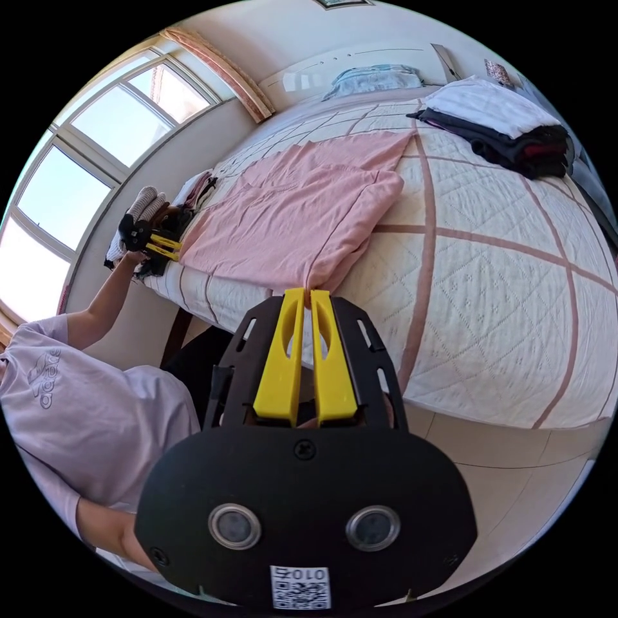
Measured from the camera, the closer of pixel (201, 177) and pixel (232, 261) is pixel (232, 261).
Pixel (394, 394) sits 6 cm from the camera.
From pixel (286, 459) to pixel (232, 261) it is 29 cm.
